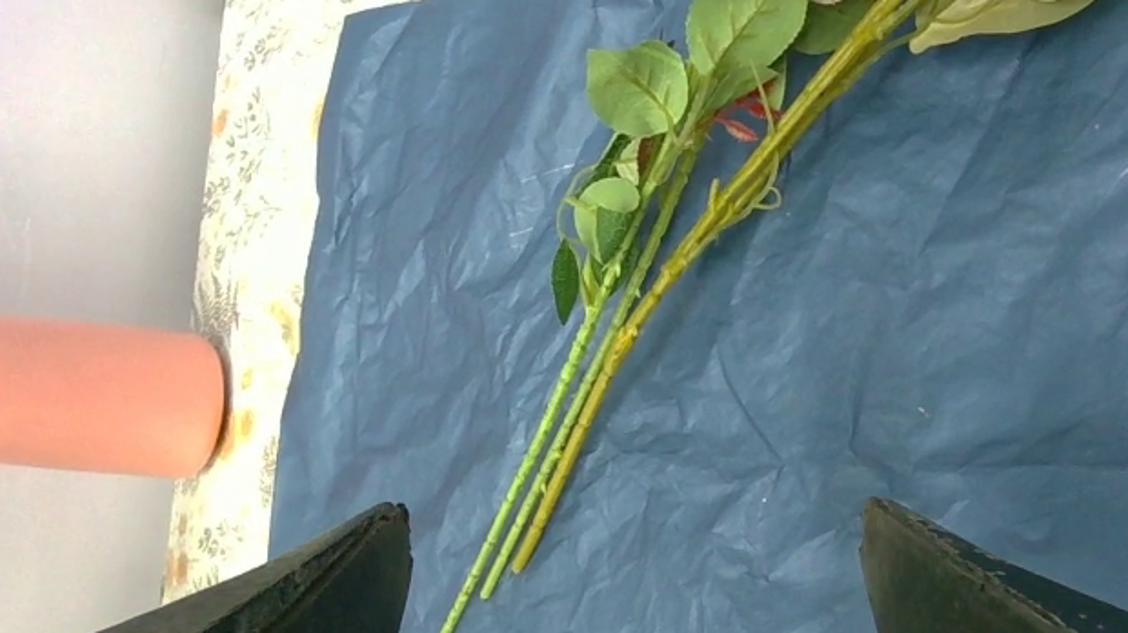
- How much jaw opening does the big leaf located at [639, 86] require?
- 3.3 cm
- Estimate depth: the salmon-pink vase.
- 56.2 cm
